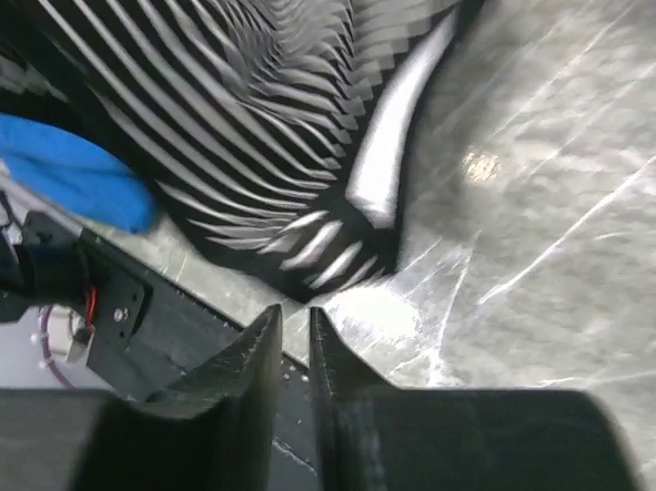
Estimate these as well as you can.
fingertip-to-blue cloth @ 48,160 lateral offset:
264 mm to the left
the blue cloth @ 48,160 forward distance from tips along the approach axis:
281 mm
